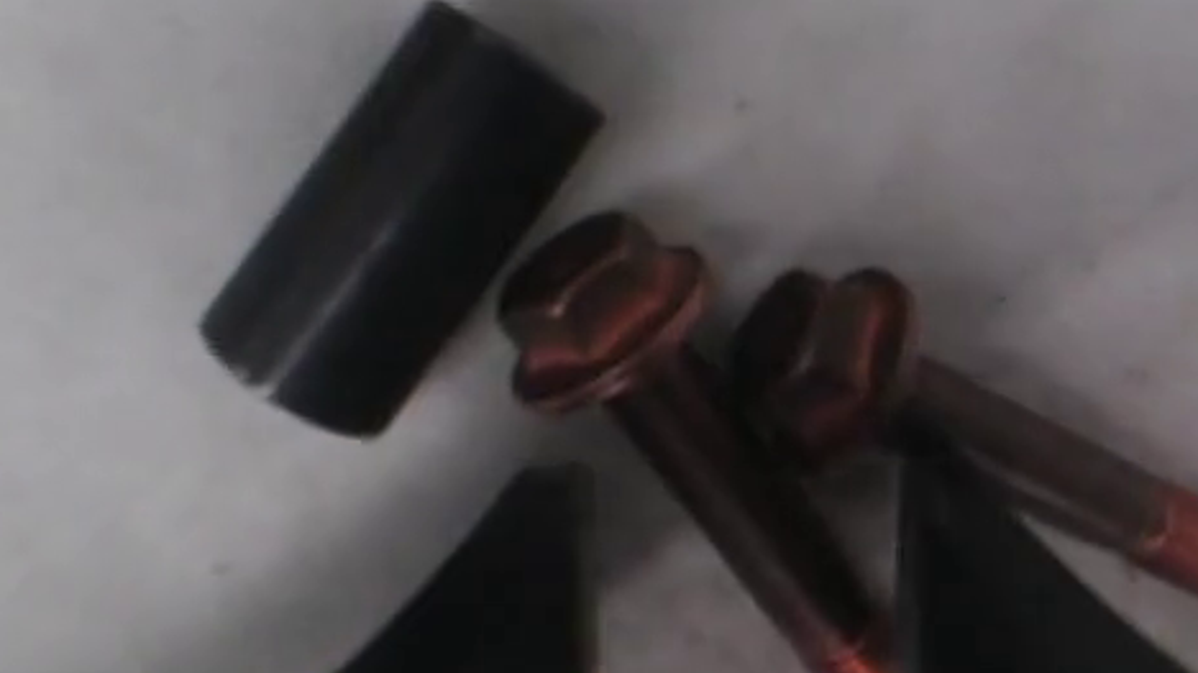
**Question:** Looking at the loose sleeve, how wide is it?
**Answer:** 17 mm

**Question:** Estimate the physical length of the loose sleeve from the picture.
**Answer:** 33 mm

